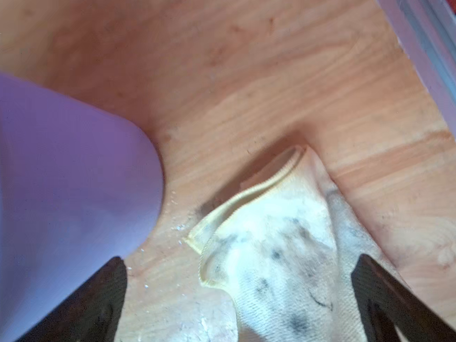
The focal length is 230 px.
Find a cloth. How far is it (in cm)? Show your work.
Position in the image: (279, 244)
Edge pixels: (236, 311), (360, 225)
Apparent span = sqrt((360 - 236)^2 + (311 - 225)^2) = 151 px
Actual span: about 13.7 cm
Depth = focal length * actual span / apparent span = 230 * 13.7 / 151 = 20.9 cm
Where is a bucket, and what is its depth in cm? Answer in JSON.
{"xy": [37, 174], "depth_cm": 11.9}
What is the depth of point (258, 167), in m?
0.247
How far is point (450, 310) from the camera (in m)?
0.201
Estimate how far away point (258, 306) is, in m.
0.212
